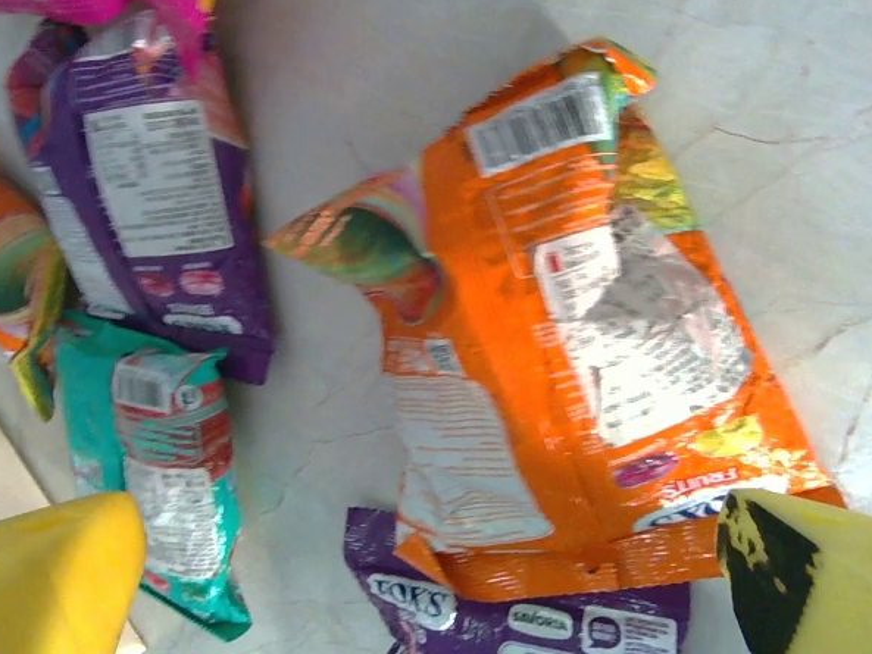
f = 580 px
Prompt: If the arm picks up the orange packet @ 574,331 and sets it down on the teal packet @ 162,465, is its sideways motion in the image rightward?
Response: no

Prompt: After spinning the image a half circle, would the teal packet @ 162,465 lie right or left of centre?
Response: right

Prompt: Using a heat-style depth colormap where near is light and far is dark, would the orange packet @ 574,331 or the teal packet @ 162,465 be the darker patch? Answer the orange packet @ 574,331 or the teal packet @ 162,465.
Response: the teal packet

